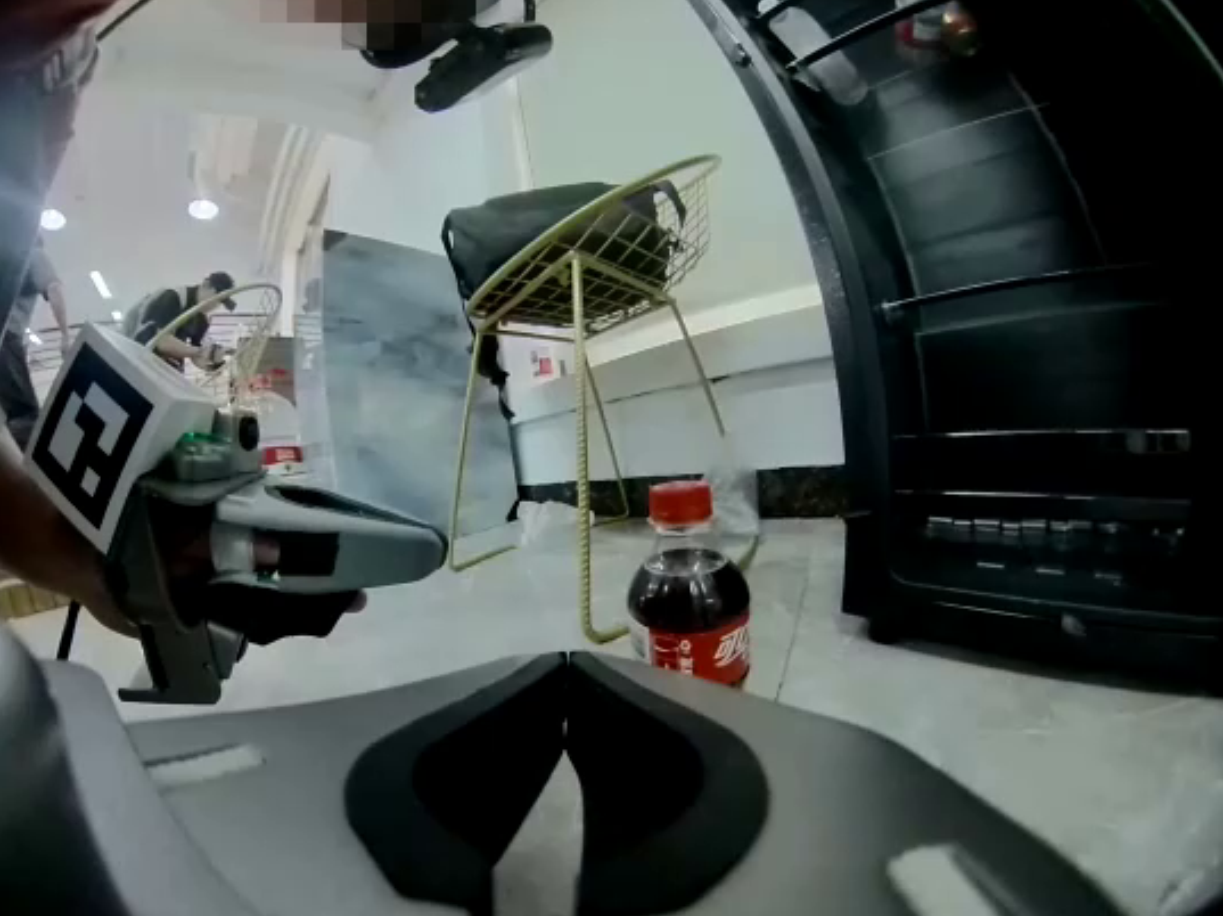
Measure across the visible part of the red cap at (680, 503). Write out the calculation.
Actual size ≈ 2.8 cm
Edges: (650, 503), (711, 503)
Size in the image = 711 - 650 = 61 px
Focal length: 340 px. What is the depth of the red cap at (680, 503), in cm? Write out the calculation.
Depth = focal length × actual size / size in the image = 340 × 2.8 / 61 = 15.6 cm
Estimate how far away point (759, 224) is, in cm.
70.4
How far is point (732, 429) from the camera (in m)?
0.633
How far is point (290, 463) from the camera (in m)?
0.962
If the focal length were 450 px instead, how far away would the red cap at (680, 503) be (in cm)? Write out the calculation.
Depth = focal length × actual size / size in the image = 450 × 2.8 / 61 = 20.7 cm
